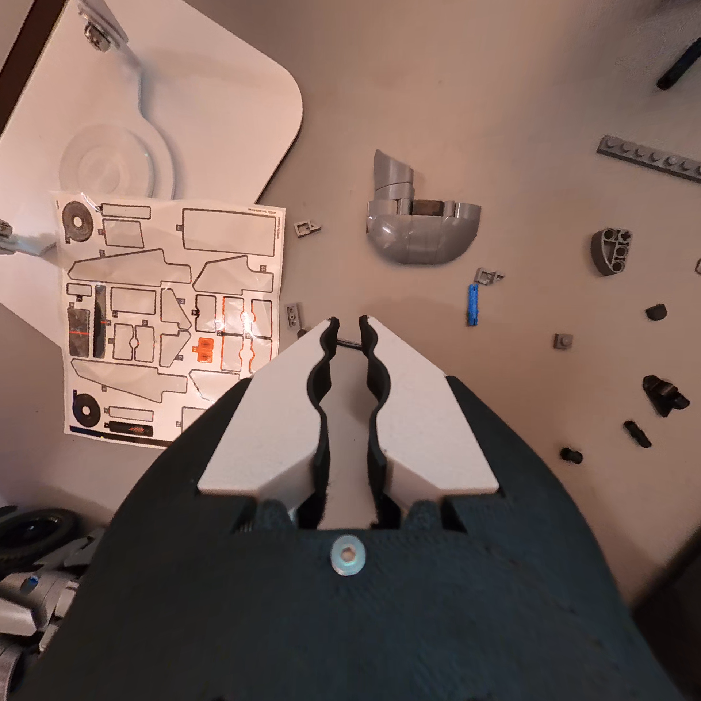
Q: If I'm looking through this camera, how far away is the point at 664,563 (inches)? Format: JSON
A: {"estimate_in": 6.8}
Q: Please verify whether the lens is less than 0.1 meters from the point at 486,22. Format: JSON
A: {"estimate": false}
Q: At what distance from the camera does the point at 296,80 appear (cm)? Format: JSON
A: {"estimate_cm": 17.9}
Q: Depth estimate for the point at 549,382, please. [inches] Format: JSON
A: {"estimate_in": 6.9}
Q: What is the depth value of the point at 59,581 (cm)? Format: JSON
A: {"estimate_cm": 16.4}
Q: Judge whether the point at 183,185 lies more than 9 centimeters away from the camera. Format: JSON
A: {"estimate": true}
